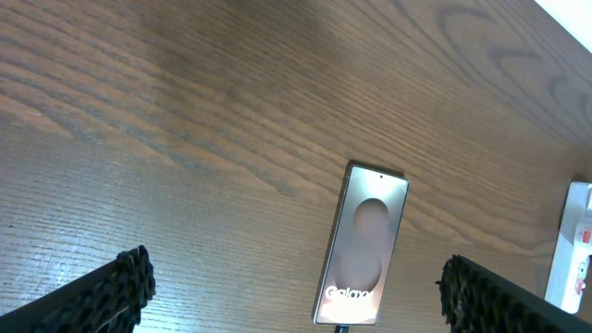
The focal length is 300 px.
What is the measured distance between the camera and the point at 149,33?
22.4cm

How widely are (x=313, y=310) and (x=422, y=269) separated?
14.7 cm

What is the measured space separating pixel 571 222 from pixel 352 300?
15.84 inches

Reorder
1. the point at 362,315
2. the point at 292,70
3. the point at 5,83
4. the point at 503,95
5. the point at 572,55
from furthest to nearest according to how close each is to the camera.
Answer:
the point at 572,55
the point at 503,95
the point at 362,315
the point at 292,70
the point at 5,83

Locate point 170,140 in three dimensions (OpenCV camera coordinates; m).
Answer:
(-0.100, -0.021, 0.235)

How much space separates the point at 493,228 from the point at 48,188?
1.603ft

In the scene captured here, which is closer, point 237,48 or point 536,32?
point 237,48

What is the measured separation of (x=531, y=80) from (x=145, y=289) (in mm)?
526

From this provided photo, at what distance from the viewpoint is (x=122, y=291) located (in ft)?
0.268

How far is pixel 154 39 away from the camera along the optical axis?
0.741ft

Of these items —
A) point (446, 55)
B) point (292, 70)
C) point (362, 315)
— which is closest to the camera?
point (292, 70)

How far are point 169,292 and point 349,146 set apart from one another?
207 millimetres

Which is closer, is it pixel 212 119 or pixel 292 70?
pixel 212 119

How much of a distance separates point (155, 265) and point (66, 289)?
185 millimetres

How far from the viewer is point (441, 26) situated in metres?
0.344

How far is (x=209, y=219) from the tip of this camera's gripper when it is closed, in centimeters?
17.3

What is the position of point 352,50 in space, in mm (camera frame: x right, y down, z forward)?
(54, -116, 298)

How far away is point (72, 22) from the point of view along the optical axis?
0.672ft

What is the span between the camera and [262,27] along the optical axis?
259mm

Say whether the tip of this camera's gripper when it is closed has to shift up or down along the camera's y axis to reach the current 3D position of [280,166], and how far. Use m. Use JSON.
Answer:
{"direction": "up", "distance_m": 0.035}

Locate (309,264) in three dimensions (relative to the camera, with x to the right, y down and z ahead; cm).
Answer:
(1.1, 9.5, 29.4)

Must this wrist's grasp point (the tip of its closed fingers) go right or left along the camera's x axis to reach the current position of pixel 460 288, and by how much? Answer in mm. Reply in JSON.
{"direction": "right", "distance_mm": 49}

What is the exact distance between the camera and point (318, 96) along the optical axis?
28.6 centimetres

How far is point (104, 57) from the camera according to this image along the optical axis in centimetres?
21.4

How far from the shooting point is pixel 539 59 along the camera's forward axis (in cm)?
42.6

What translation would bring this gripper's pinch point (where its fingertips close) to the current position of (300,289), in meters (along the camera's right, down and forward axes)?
(0.003, 0.085, 0.196)
